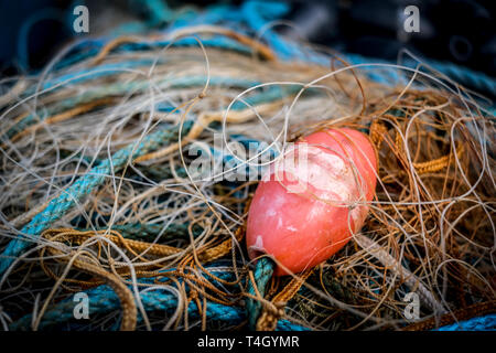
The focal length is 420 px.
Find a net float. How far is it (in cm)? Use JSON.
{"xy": [312, 200], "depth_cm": 31.3}
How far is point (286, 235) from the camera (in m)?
0.310
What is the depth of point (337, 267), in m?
0.357
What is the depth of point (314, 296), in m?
0.345
